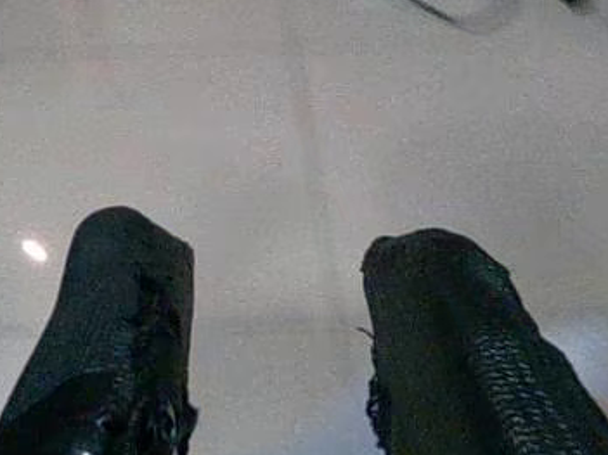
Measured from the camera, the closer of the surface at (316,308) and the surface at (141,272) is the surface at (141,272).
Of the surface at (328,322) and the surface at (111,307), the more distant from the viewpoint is the surface at (328,322).
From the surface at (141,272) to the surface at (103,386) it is 1.8 cm.
